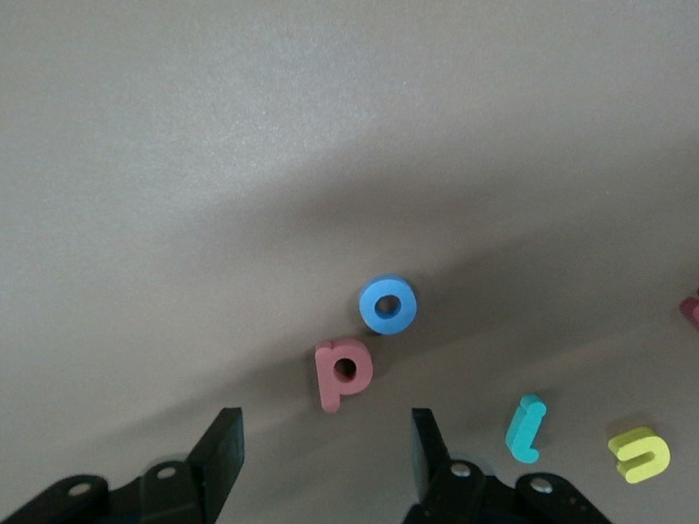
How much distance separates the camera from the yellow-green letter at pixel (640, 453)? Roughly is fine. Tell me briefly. From the viewpoint of this photo, the yellow-green letter at pixel (640, 453) is 0.20 meters away.
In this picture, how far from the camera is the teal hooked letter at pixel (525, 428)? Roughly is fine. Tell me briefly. The teal hooked letter at pixel (525, 428) appears at a camera distance of 0.20 meters.
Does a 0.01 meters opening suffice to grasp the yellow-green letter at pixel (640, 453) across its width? no
